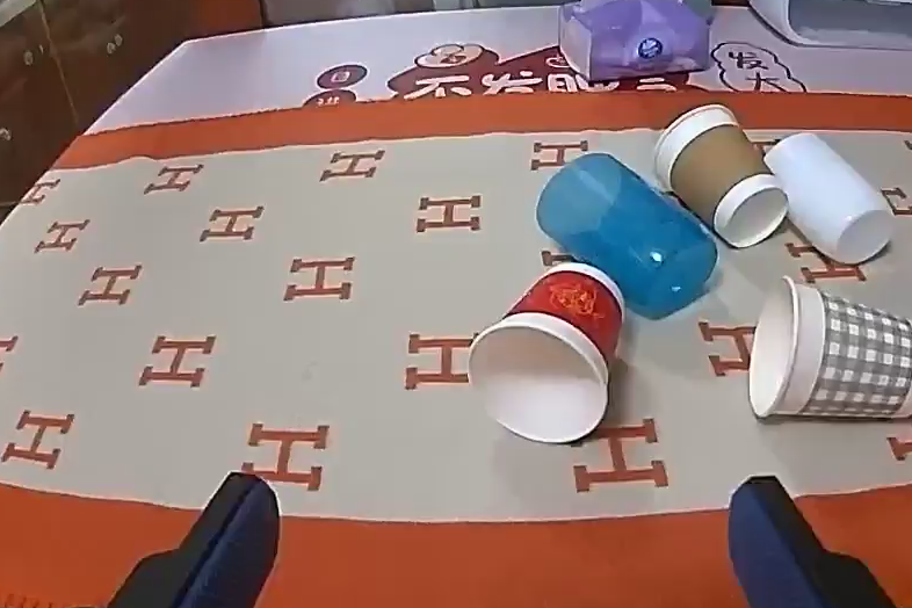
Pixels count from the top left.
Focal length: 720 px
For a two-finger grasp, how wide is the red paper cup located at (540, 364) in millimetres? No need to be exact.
65 mm
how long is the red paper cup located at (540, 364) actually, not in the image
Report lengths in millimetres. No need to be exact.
95 mm
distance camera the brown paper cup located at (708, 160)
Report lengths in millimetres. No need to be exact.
476 mm
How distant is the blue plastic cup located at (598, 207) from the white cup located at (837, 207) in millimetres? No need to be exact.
165 mm
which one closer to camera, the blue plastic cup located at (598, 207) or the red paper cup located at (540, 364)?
the red paper cup
